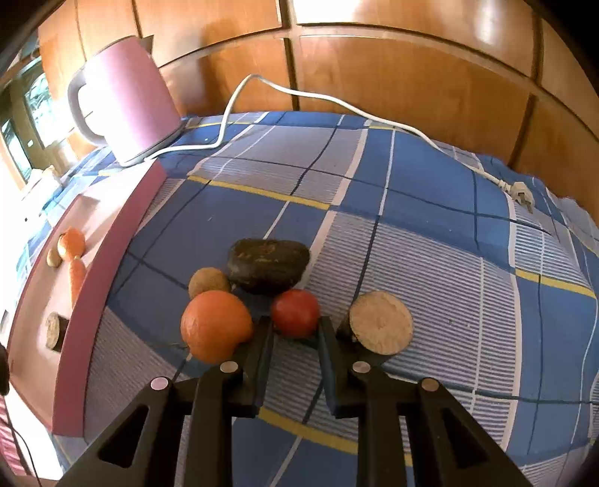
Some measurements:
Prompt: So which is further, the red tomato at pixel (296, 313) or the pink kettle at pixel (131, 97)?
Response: the pink kettle

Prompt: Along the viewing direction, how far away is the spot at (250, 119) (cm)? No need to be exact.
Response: about 32 cm

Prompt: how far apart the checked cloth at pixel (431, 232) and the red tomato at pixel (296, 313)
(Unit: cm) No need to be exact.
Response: about 13 cm

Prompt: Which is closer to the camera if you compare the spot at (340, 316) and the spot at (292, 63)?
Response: the spot at (340, 316)

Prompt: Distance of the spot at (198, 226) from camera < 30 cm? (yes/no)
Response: yes

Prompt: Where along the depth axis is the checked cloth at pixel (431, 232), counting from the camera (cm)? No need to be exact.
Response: about 16 cm

